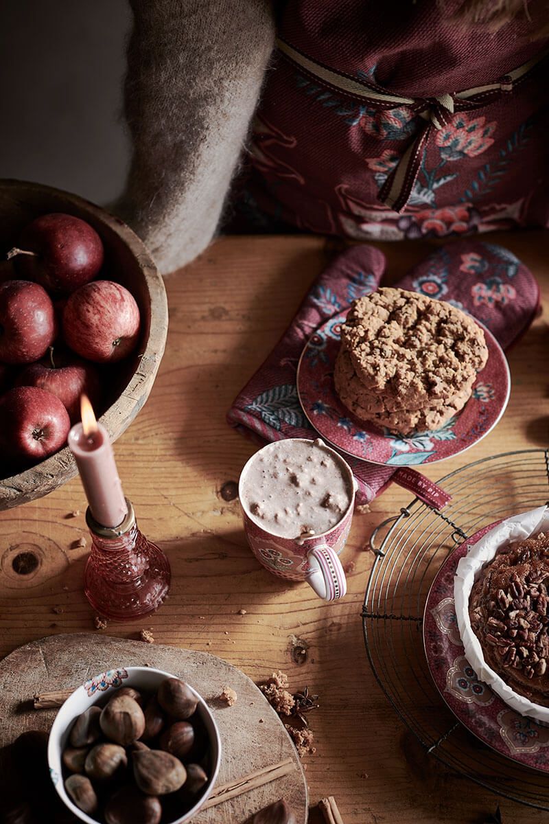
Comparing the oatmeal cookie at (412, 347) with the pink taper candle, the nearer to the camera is the pink taper candle.
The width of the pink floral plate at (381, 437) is 16.3 centimeters.
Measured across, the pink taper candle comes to 2.3 centimeters.
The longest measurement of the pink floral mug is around 11.9 centimeters.
